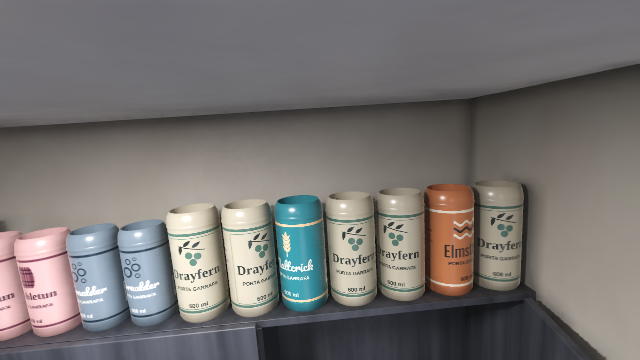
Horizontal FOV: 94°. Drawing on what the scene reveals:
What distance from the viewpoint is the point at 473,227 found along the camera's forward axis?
2.343ft

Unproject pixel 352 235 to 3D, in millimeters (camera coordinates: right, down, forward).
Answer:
(73, 124, 674)

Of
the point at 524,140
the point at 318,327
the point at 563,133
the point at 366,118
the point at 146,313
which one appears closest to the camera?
the point at 563,133

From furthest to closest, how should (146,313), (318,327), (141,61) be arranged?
1. (318,327)
2. (146,313)
3. (141,61)

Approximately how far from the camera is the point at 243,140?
89.5 cm

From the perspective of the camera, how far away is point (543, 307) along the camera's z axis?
0.700 meters

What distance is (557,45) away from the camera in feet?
1.026

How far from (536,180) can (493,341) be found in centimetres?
50.1

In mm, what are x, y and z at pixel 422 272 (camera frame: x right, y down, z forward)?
(244, 220, 715)

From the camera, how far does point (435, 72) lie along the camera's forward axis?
42.5 centimetres

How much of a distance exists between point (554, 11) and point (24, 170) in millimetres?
1210

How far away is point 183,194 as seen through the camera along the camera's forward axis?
0.907 metres

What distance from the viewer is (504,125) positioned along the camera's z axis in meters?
0.784

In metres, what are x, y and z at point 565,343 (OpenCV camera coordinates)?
(0.448, 0.298, 0.548)

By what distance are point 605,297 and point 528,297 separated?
17.8cm

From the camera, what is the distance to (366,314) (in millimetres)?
691

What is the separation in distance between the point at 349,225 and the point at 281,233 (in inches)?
6.08

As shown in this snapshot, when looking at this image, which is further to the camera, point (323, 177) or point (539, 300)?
point (323, 177)

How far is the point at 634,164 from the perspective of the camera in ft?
1.595

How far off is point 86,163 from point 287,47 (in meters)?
0.900

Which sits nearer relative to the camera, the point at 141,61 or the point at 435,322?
the point at 141,61

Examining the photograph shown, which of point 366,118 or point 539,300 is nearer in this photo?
point 539,300

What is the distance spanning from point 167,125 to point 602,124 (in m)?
1.006
